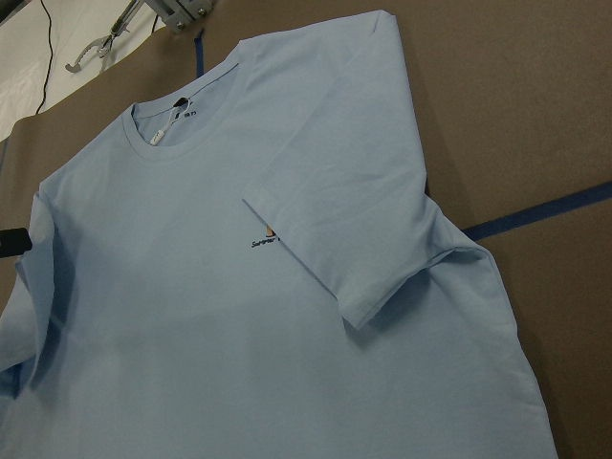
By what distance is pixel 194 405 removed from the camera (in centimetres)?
34.7

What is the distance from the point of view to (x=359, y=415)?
0.926 ft

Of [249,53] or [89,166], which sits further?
[89,166]

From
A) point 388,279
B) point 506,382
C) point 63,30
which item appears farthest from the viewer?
point 63,30

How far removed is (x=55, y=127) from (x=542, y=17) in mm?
615

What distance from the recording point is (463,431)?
0.823ft

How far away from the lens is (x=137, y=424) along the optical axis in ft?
1.208

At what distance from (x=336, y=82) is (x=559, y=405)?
293 millimetres

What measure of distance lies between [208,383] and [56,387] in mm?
192

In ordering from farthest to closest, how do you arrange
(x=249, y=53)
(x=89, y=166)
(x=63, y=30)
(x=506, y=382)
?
1. (x=63, y=30)
2. (x=89, y=166)
3. (x=249, y=53)
4. (x=506, y=382)

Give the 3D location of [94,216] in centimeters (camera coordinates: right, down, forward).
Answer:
(-24.3, -1.3, 50.4)

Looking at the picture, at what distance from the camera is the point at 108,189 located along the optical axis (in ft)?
1.671

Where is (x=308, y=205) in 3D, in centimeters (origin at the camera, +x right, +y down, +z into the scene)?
(0.1, -1.9, 35.8)

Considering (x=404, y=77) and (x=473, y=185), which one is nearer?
(x=473, y=185)

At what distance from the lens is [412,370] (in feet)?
0.907

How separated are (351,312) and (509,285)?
9.8 centimetres

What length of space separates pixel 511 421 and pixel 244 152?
0.305m

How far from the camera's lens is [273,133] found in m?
0.411

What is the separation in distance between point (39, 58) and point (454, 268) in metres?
1.121

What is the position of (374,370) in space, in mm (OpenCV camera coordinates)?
(44, 93, 288)

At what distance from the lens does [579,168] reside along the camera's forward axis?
271 mm

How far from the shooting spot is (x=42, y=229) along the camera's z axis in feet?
1.760

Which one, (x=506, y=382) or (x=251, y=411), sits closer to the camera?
(x=506, y=382)
